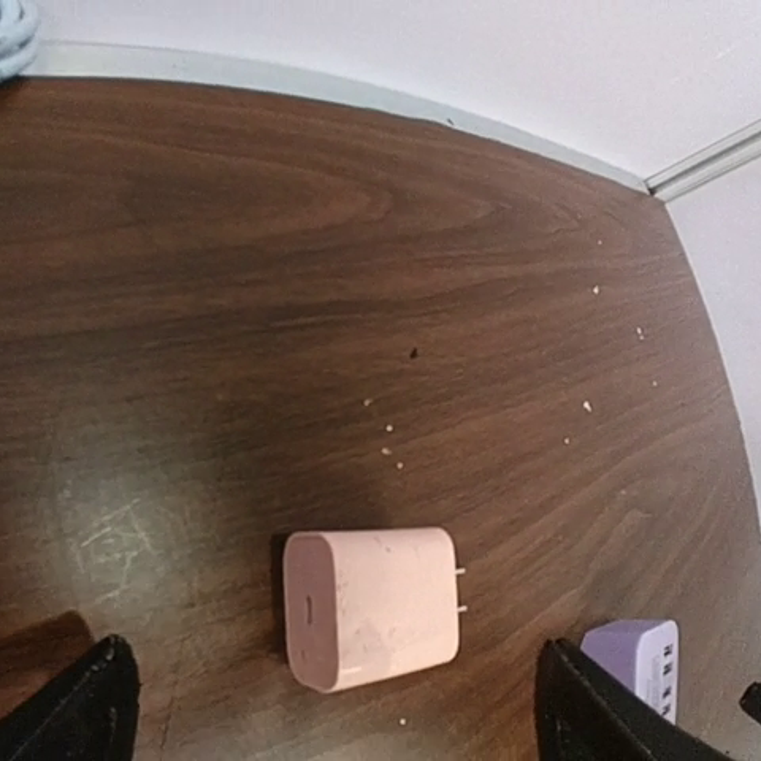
Horizontal alignment with the strip requires moving which way, left or right?
A: left
B: right
=> B
How far the fingers are from the plug?
A: 2.8 in
B: 1.4 in
C: 5.8 in
=> B
distance from camera to the strip?
A: 12.8 in
B: 22.4 in
C: 7.3 in
=> C
